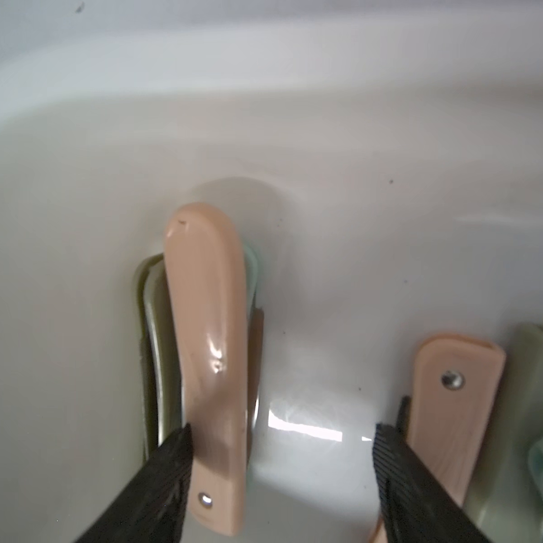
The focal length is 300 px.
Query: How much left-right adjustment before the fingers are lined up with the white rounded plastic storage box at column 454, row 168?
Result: 4.7 cm right.
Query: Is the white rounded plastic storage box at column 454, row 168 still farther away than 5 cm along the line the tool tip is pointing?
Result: No.
